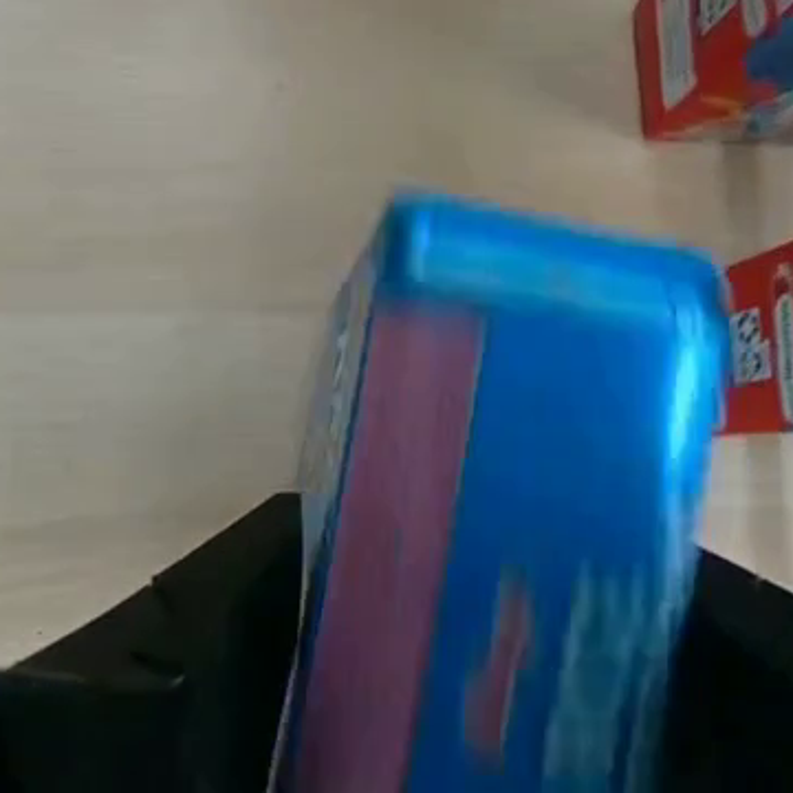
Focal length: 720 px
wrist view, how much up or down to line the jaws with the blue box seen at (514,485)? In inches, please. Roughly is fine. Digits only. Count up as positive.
1
